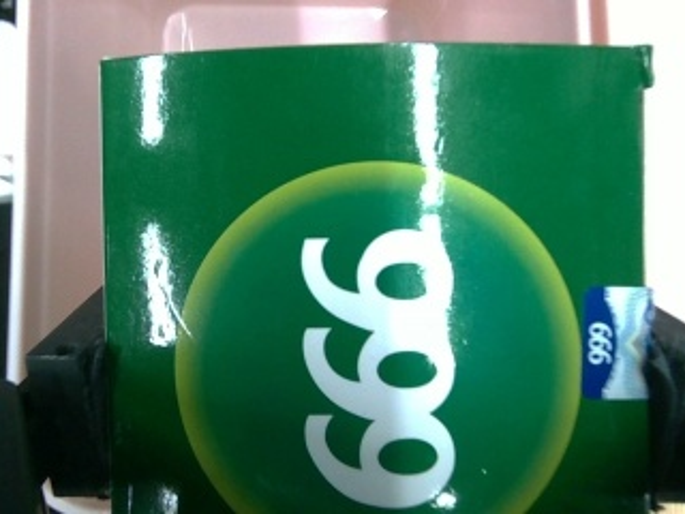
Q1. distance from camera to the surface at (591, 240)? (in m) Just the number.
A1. 0.07

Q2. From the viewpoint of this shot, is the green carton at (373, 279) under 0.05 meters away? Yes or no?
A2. no

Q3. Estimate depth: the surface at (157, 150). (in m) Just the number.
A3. 0.06

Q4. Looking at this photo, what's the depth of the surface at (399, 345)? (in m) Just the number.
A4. 0.07

